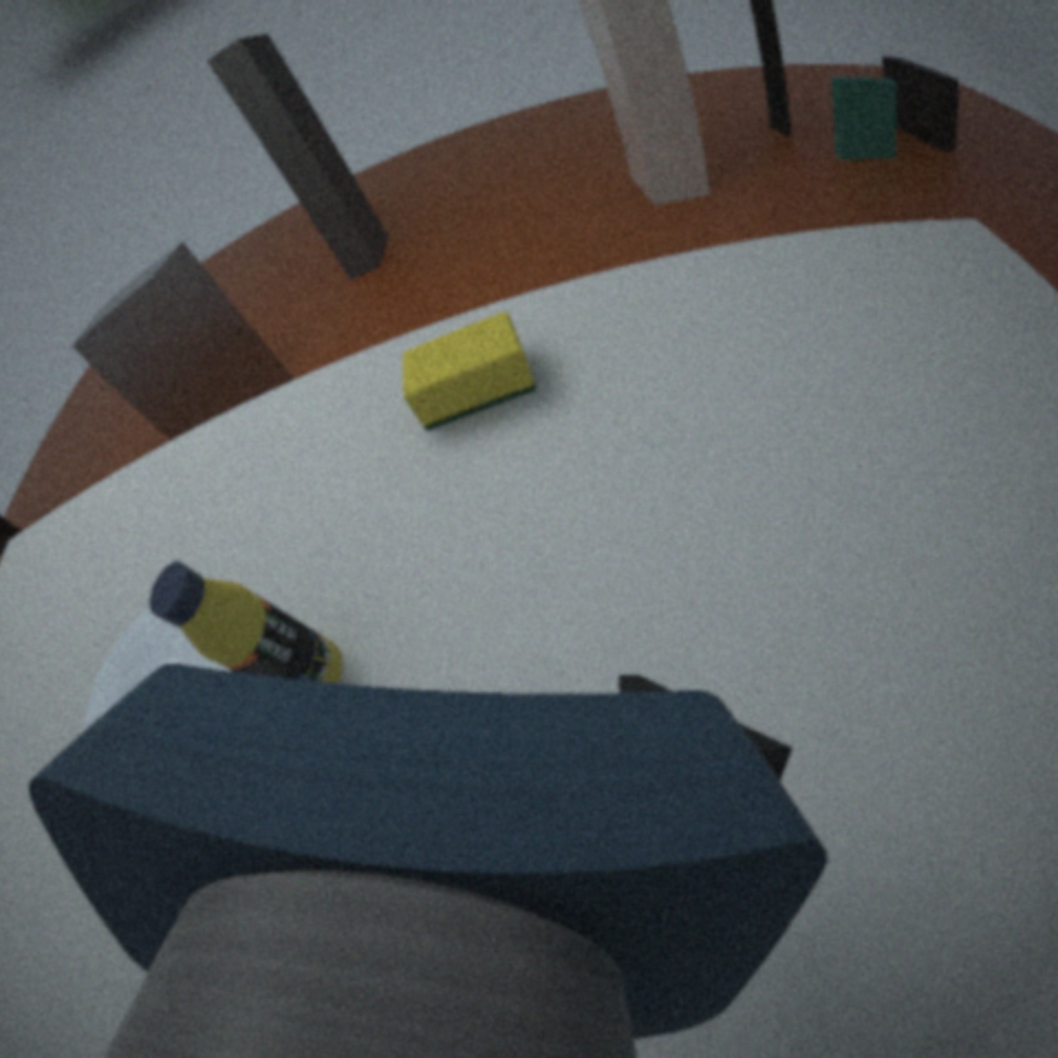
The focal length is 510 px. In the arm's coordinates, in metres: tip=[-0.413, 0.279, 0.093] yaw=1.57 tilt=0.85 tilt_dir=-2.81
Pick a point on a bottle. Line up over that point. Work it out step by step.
Bottle: at (241, 627)
Spot straight below the gripper: (563, 747)
Error right in the image ~ -0.140 m
Error up in the image ~ 0.044 m
Image right, in the arm's axes = (cos(yaw), sin(yaw)) = (cos(1.57), sin(1.57)) = (0.001, 1.000)
Image up, in the arm's axes = (-sin(yaw), cos(yaw)) = (-1.000, 0.001)
Move = error right * image right + error up * image up = -0.140 * (0.001, 1.000) + 0.044 * (-1.000, 0.001) = (-0.044, -0.140) m
Target = tip + move = (-0.413, 0.279) + (-0.044, -0.140) = (-0.457, 0.139) m
Length of the move = sqrt((-0.044)**2 + (-0.140)**2) = 0.147 m
Lined up before moving (within 0.02 m)? 0.147 >= 0.02, so no
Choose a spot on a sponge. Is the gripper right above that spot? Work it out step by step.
Sponge: at (466, 371)
Spot straight below the gripper: (563, 747)
Error right in the image ~ -0.047 m
Error up in the image ~ 0.244 m
Image right, in the arm's axes = (cos(yaw), sin(yaw)) = (cos(1.57), sin(1.57)) = (0.001, 1.000)
Image up, in the arm's axes = (-sin(yaw), cos(yaw)) = (-1.000, 0.001)
Move = error right * image right + error up * image up = -0.047 * (0.001, 1.000) + 0.244 * (-1.000, 0.001) = (-0.244, -0.047) m
Target = tip + move = (-0.413, 0.279) + (-0.244, -0.047) = (-0.657, 0.232) m
Length of the move = sqrt((-0.244)**2 + (-0.047)**2) = 0.248 m
Lined up (within 0.02 m)? 0.248 >= 0.02, so no
